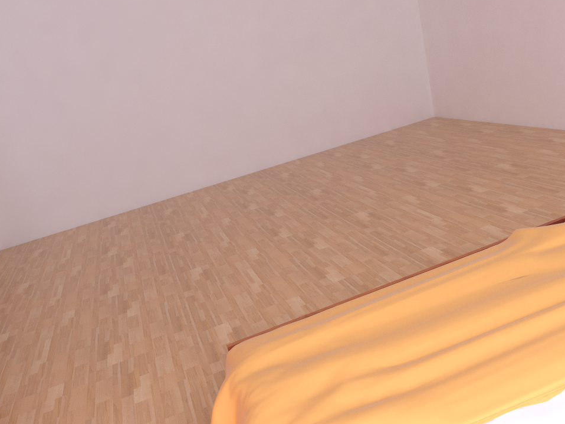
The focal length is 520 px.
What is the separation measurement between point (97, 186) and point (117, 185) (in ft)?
0.59

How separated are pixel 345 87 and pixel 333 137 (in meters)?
0.53

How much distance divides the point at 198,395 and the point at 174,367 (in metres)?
0.26

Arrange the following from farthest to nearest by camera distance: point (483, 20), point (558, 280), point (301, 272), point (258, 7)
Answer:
point (258, 7) > point (483, 20) > point (301, 272) > point (558, 280)

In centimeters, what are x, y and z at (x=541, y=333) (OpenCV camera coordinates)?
(66, 31, 135)

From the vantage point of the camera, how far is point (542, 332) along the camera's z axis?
4.43 ft

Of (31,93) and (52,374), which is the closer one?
(52,374)

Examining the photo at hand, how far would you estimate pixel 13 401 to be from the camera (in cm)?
227

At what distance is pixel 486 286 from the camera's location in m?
1.65

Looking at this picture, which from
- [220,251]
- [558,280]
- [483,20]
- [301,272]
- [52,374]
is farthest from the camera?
[483,20]

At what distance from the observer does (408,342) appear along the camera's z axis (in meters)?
1.43

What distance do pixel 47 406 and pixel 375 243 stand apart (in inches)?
71.2

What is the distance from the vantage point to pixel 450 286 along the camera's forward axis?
66.0 inches

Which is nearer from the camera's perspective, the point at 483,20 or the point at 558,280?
the point at 558,280

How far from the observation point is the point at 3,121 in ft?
14.9

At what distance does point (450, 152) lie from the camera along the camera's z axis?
4.35m

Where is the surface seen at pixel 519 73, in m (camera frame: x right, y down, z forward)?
(2.02, -1.18, 4.46)

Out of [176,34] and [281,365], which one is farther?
[176,34]

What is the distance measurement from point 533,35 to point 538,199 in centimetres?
187

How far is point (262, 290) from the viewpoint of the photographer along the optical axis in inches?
107

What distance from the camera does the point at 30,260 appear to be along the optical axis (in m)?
4.24

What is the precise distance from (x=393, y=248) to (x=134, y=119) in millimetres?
3022

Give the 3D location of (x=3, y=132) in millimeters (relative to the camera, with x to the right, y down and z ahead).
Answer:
(-2440, -693, 4548)
